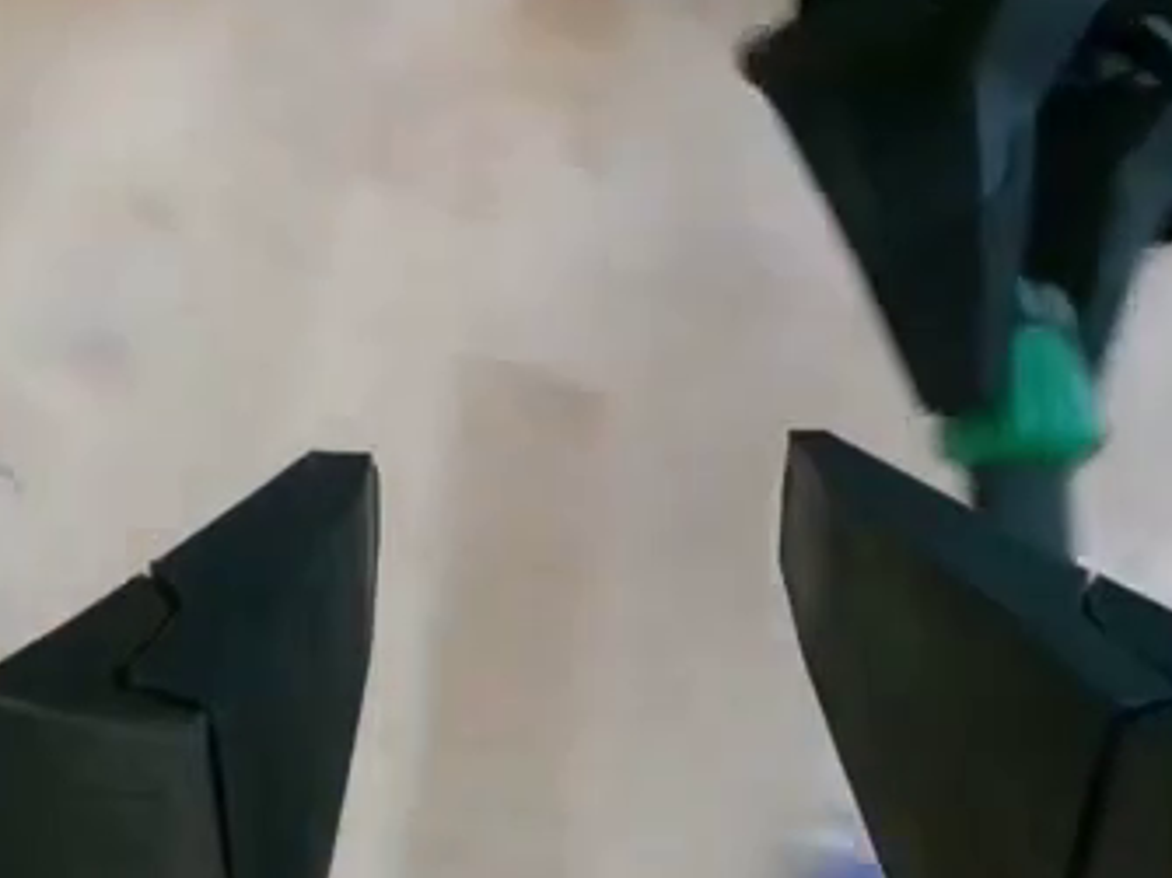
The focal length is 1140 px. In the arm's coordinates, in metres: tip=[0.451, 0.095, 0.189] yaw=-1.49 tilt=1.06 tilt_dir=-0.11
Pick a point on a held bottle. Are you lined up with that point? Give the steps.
Held bottle: pixel (1040, 393)
Where the gripper would land if lowered straight down: (254, 873)
Offset right in the image ≈ 0.092 m
Offset up in the image ≈ 0.043 m
Image right, in the arm's axes = (cos(yaw), sin(yaw)) = (cos(-1.49), sin(-1.49)) = (0.081, -0.997)
Image up, in the arm's axes = (-sin(yaw), cos(yaw)) = (0.997, 0.081)
Move = offset right × image right + offset up × image up = 0.092 × (0.081, -0.997) + 0.043 × (0.997, 0.081) = (0.050, -0.088) m
New position = tip + move = (0.451, 0.095) + (0.050, -0.088) = (0.501, 0.007) m
Length of the move = √(0.050² + (-0.088)²) = 0.101 m
Lined up (within 0.02 m)? 0.101 ≥ 0.02, so no
